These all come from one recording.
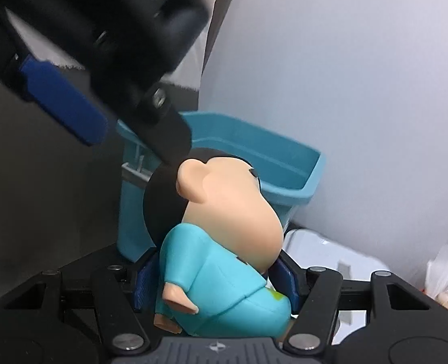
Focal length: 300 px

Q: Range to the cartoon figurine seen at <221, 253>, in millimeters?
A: 106 mm
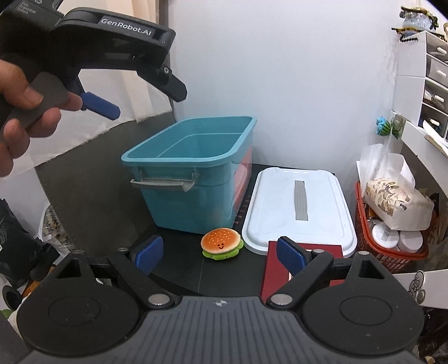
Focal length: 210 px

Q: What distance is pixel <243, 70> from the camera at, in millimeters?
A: 472 mm
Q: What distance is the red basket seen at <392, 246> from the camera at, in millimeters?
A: 230 mm
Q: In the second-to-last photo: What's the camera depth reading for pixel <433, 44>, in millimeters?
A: 380 mm
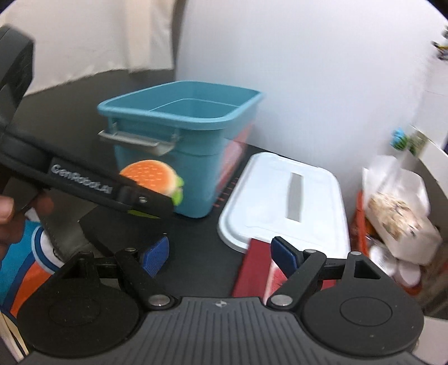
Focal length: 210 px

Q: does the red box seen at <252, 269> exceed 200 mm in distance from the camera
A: Yes
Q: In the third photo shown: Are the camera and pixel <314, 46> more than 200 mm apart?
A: Yes
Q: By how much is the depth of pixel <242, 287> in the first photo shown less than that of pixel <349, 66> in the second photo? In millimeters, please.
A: 260 mm
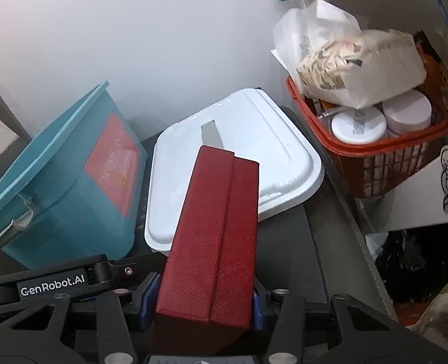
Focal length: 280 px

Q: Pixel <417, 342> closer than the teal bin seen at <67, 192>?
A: Yes
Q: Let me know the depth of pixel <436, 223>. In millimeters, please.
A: 147 mm
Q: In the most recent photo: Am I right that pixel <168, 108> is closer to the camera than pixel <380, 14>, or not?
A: No
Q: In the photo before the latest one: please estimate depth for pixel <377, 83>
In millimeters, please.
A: 310 mm
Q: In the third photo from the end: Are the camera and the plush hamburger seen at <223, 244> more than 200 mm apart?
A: Yes
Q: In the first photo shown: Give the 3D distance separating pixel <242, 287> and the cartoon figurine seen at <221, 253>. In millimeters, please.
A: 14 mm
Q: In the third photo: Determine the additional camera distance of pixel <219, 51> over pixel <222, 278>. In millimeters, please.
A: 156 mm
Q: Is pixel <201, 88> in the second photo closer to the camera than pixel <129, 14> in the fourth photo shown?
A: No
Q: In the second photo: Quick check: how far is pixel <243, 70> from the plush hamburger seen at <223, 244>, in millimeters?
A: 421 mm
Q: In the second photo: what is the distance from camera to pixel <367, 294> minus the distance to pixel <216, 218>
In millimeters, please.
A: -277 mm
